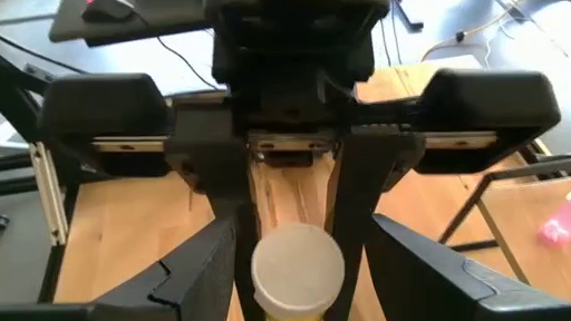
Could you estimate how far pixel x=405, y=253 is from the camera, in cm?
8.1 cm.
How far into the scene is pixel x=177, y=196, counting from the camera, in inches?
22.2 in.
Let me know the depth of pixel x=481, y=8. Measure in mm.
2438 mm.
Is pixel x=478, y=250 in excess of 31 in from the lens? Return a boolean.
False
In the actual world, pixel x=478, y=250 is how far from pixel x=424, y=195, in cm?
10.4 cm.
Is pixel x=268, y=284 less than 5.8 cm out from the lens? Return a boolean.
False
